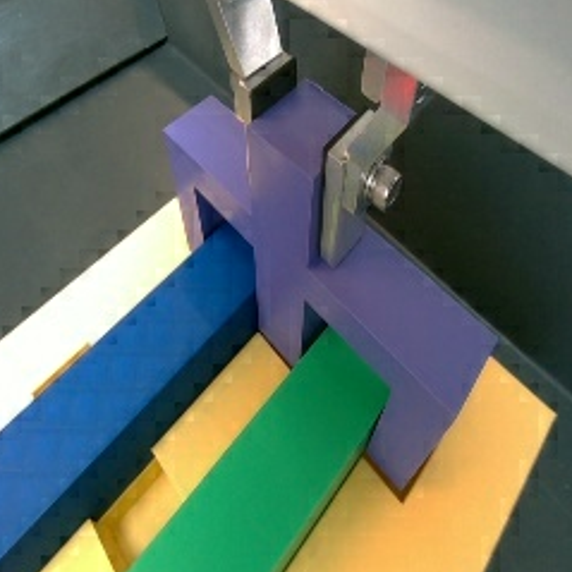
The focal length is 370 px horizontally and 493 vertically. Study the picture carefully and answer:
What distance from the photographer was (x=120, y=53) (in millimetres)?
414

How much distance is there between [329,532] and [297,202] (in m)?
0.108

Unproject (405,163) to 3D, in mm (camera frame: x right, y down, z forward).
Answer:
(90, -69, 281)

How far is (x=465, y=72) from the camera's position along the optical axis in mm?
67

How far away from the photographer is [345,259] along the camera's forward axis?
0.147 m

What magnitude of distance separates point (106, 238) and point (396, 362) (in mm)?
262

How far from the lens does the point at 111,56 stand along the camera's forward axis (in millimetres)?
409

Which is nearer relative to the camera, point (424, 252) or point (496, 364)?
point (496, 364)

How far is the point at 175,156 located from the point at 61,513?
0.420ft

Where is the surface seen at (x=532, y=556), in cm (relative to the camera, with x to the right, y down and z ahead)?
(13.6, 11.2, 20.5)

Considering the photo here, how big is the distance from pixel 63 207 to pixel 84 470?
23.5 centimetres

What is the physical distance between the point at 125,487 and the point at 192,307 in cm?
7.2

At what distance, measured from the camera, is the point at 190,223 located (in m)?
0.216

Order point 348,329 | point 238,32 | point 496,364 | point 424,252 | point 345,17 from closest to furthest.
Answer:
1. point 345,17
2. point 238,32
3. point 348,329
4. point 496,364
5. point 424,252

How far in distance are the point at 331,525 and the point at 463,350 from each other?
81 millimetres

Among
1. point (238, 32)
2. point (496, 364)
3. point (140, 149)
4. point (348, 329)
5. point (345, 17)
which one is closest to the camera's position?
point (345, 17)

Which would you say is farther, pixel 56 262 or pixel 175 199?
pixel 56 262

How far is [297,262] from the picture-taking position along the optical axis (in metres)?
0.145

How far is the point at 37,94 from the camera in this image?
1.233 feet

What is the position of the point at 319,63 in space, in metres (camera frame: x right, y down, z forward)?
(0.027, -0.134, 0.300)

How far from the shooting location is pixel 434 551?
0.158m

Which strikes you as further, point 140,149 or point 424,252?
point 140,149

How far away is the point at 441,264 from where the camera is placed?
0.929ft
